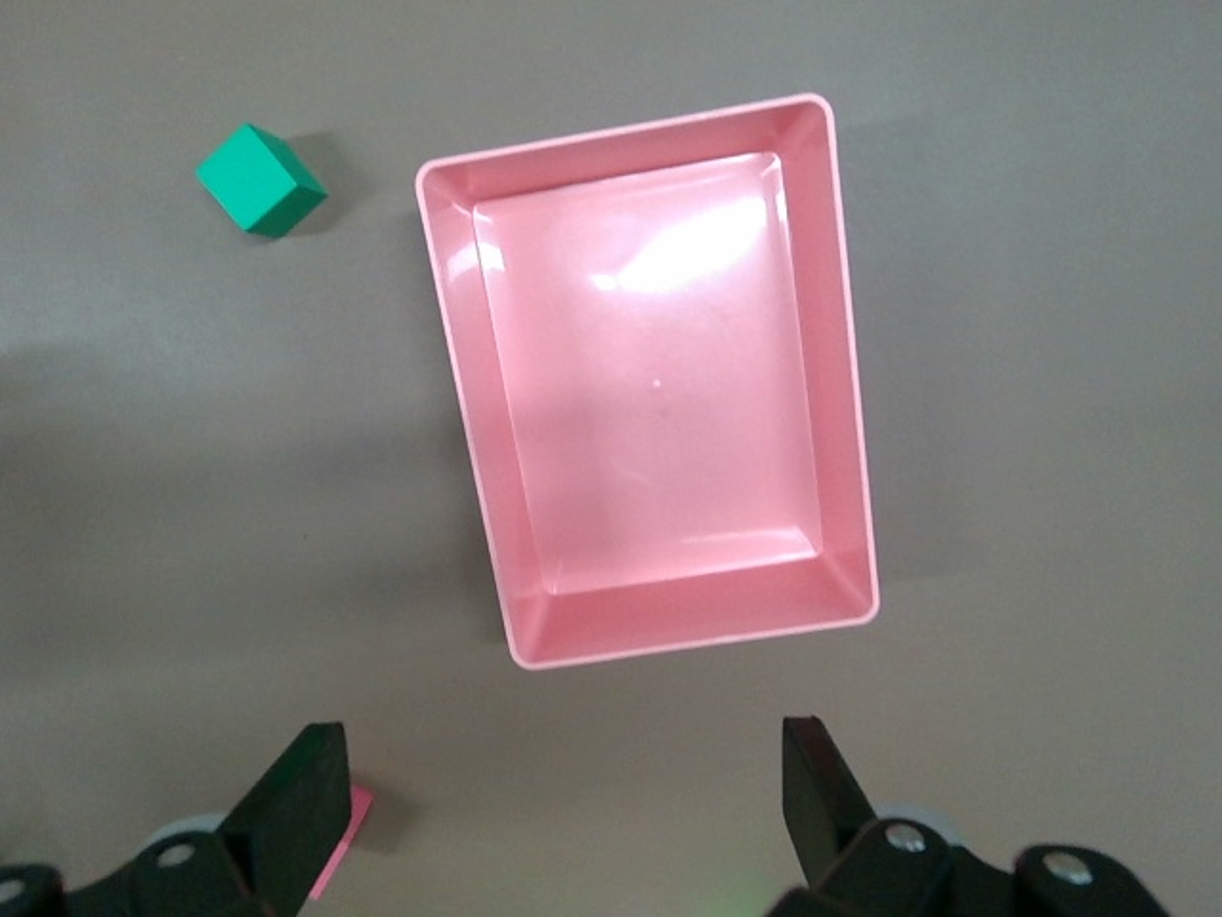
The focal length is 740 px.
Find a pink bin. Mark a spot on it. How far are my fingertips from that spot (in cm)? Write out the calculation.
Where the fingertips would meet: at (566, 730), depth ≈ 16.4 cm
Pink bin: at (642, 281), depth ≈ 52.7 cm
Ahead = object depth - fingertip depth = 52.7 - 16.4 = 36.3 cm
Right of the fingertips ≈ 3.0 cm
Down from the fingertips ≈ -18.8 cm
Total distance = √(ahead² + right² + down²) = √(36.3² + 3.0² + (-18.8)²) = 41.0 cm
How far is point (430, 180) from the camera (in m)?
0.43
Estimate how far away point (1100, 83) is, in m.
0.49
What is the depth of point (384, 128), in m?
0.51
